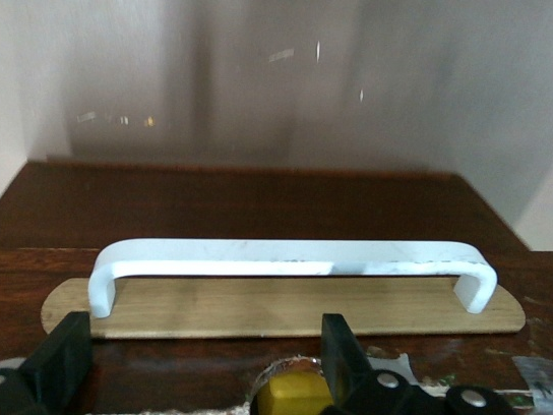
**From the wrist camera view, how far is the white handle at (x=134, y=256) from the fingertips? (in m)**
My estimate: 0.045 metres.

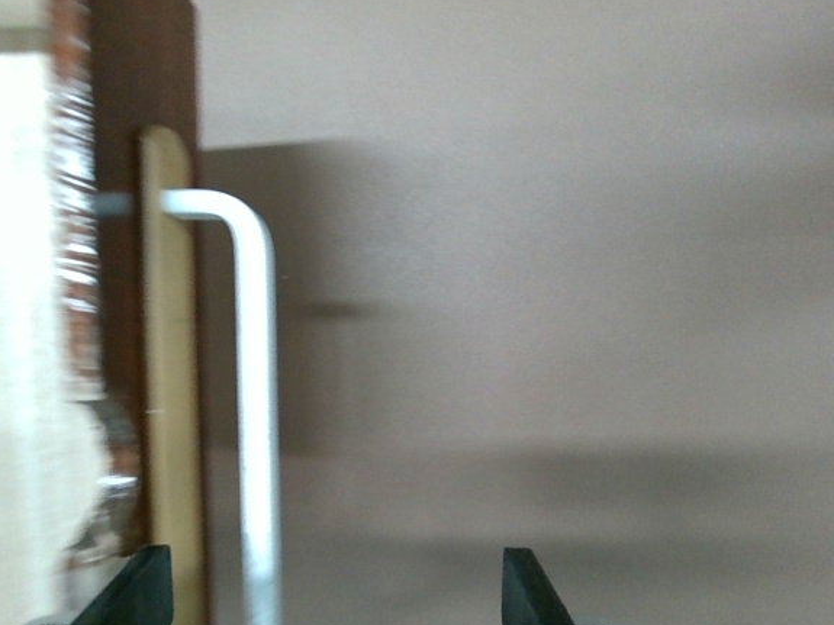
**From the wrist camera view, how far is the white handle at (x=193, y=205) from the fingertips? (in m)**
My estimate: 0.118 metres.

